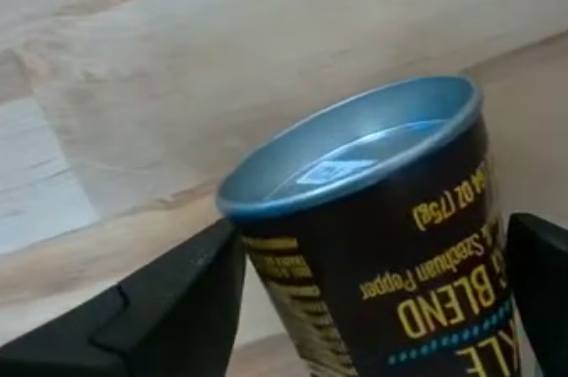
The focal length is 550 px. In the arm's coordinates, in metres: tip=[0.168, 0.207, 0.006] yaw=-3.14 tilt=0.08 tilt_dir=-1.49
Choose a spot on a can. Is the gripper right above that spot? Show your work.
Can: pixel (359, 206)
Spot straight below the gripper: (378, 236)
Gap right in the picture ≈ -0.005 m
Gap up in the picture ≈ 0.017 m
Picture right, in the arm's axes = (cos(yaw), sin(yaw)) = (cos(-3.14), sin(-3.14)) = (-1.000, -0.002)
Picture up, in the arm's axes = (-sin(yaw), cos(yaw)) = (0.002, -1.000)
Move = gap right × picture right + gap up × picture up = -0.005 × (-1.000, -0.002) + 0.017 × (0.002, -1.000) = (0.005, -0.017) m
Target = tip + move = (0.168, 0.207) + (0.005, -0.017) = (0.173, 0.190) m
Length of the move = √(0.005² + (-0.017)²) = 0.018 m
Lined up (within 0.02 m)? 0.018 < 0.02, so yes
